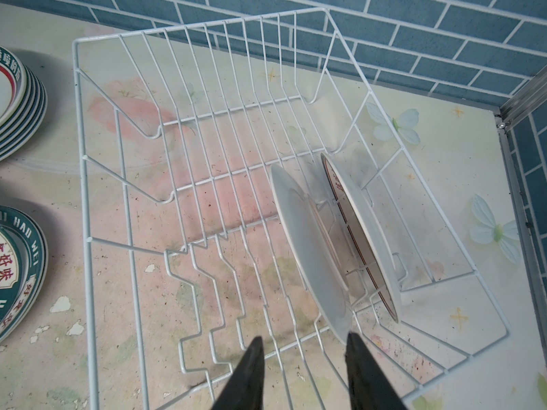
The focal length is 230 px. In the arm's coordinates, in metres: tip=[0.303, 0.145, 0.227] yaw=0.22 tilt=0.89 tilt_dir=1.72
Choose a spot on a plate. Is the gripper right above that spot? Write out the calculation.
Plate: pixel (364, 228)
Going straight down, the gripper lands at: (286, 332)
Offset right in the image ~ 0.051 m
Offset up in the image ~ 0.068 m
Image right, in the arm's axes = (cos(yaw), sin(yaw)) = (cos(0.22), sin(0.22)) = (0.976, 0.218)
Image up, in the arm's axes = (-sin(yaw), cos(yaw)) = (-0.218, 0.976)
Move = offset right * image right + offset up * image up = 0.051 * (0.976, 0.218) + 0.068 * (-0.218, 0.976) = (0.035, 0.077) m
Goal = tip + move = (0.303, 0.145) + (0.035, 0.077) = (0.338, 0.222) m
Distance to move = sqrt(0.035**2 + 0.077**2) = 0.085 m
Lined up (within 0.02 m)? 0.085 >= 0.02, so no
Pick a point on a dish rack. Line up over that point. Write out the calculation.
Dish rack: pixel (212, 146)
Going straight down, the gripper lands at: (286, 332)
Offset right in the image ~ -0.127 m
Offset up in the image ~ 0.259 m
Image right, in the arm's axes = (cos(yaw), sin(yaw)) = (cos(0.22), sin(0.22)) = (0.976, 0.218)
Image up, in the arm's axes = (-sin(yaw), cos(yaw)) = (-0.218, 0.976)
Move = offset right * image right + offset up * image up = -0.127 * (0.976, 0.218) + 0.259 * (-0.218, 0.976) = (-0.180, 0.225) m
Goal = tip + move = (0.303, 0.145) + (-0.180, 0.225) = (0.123, 0.370) m
Distance to move = sqrt((-0.180)**2 + 0.225**2) = 0.288 m
Already lined up (within 0.02 m)? 0.288 >= 0.02, so no
